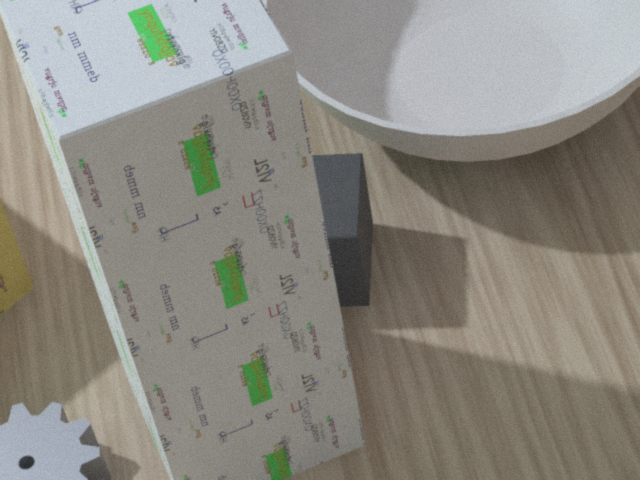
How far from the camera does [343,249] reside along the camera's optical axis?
659 mm

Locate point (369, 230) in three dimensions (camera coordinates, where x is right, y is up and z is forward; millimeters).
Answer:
(19, 4, 696)

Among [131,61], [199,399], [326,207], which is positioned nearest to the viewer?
[131,61]

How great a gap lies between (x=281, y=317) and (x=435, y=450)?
0.098 metres

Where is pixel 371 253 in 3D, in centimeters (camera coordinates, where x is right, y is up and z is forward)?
(2.0, -0.5, 70.0)

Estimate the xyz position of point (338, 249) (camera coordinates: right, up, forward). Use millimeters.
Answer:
(7, -4, 660)

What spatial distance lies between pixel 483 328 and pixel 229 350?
0.132 meters

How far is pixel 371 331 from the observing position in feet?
2.222

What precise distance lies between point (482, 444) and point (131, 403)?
0.133 m

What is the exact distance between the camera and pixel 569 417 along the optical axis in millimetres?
642

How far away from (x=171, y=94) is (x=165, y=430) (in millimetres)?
146

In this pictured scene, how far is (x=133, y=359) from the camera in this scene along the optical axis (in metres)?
0.560

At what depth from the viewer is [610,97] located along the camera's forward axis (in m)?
0.665

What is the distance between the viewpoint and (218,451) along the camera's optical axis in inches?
24.08

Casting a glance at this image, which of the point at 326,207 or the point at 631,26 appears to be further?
the point at 631,26

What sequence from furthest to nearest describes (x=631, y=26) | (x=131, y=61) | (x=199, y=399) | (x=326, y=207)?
1. (x=631, y=26)
2. (x=326, y=207)
3. (x=199, y=399)
4. (x=131, y=61)

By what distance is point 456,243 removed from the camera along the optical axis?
0.700 meters

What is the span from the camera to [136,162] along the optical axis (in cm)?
50.1

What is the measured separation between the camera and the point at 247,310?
0.565 meters

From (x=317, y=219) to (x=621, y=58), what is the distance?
23.1cm

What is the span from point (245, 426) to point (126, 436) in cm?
7.0

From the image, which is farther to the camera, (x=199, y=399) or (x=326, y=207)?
(x=326, y=207)
